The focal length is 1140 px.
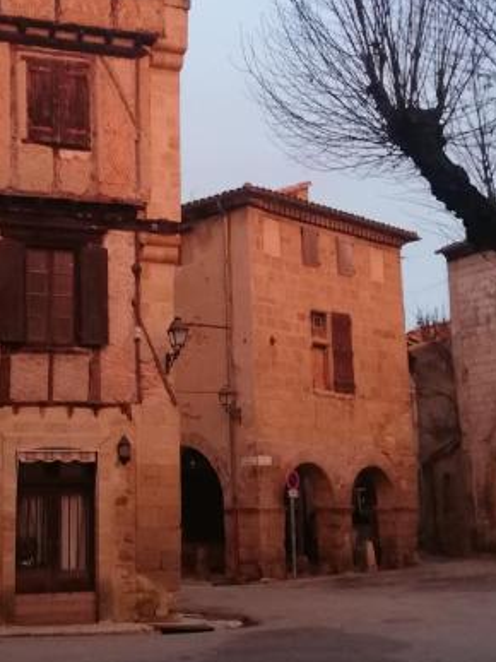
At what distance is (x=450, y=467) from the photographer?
34704 millimetres

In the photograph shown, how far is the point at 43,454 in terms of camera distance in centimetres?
1600

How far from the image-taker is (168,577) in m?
16.8

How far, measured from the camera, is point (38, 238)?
639 inches

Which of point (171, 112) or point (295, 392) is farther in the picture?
point (295, 392)

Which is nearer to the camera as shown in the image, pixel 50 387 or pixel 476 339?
pixel 50 387

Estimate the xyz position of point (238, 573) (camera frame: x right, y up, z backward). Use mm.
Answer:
(-230, -5266, -25030)

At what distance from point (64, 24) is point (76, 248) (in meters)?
3.41

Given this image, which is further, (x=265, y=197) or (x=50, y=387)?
(x=265, y=197)

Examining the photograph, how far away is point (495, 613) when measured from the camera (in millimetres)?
16443

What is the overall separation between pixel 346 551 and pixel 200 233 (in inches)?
324

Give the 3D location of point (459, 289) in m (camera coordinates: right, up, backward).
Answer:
(5.96, 1.19, -33.15)

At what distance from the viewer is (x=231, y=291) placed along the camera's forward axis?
86.3ft

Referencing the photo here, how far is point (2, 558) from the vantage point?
15.7 metres

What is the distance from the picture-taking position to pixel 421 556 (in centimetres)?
3342

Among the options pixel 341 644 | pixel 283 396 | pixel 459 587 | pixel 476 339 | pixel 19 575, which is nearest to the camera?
pixel 341 644

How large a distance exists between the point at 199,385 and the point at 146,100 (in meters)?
10.4

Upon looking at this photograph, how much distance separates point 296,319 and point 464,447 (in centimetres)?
845

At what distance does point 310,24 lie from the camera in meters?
8.80

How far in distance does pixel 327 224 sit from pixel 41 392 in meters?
13.7

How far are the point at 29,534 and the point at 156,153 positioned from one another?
6.06 m

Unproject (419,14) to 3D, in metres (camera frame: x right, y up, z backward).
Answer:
(1.23, 2.27, -8.27)

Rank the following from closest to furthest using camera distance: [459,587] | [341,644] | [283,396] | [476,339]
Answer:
1. [341,644]
2. [459,587]
3. [283,396]
4. [476,339]
